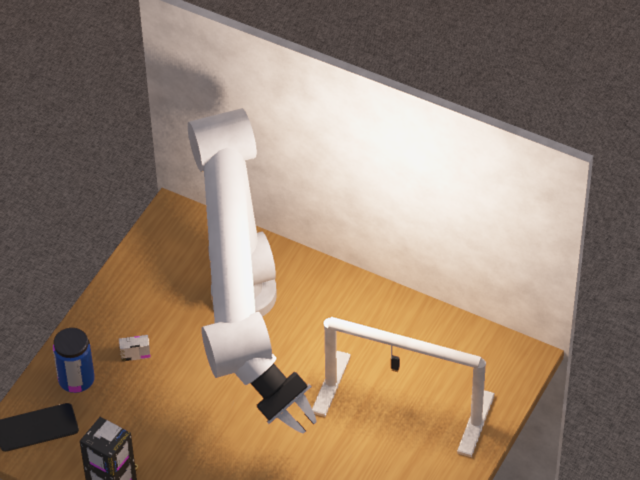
1. What depth would a depth sensor at the camera report for point (x=333, y=375)?
1) 4.99 m
2) 3.25 m
1
2. Estimate, in the real 3D scene, the distance from the box @ (x=134, y=348) to point (x=230, y=121).
1) 0.26 m
2) 0.52 m
2
3. Depth to the box @ (x=134, y=348), please.
1) 5.05 m
2) 2.81 m
1
4. Need the farther of the phone @ (x=37, y=427) and point (x=40, y=337) from the camera.
1) point (x=40, y=337)
2) the phone @ (x=37, y=427)
1
5. Find the distance between the jar @ (x=73, y=360) and the camera.
1) 4.94 m
2) 2.98 m
1
6. Point (x=564, y=239) is how far from the camera?
1) 2.22 m
2) 10.45 m
3) 1.03 m
4) 4.82 m
4
7. Say the depth of point (x=4, y=427).
1) 4.97 m
2) 6.98 m
1
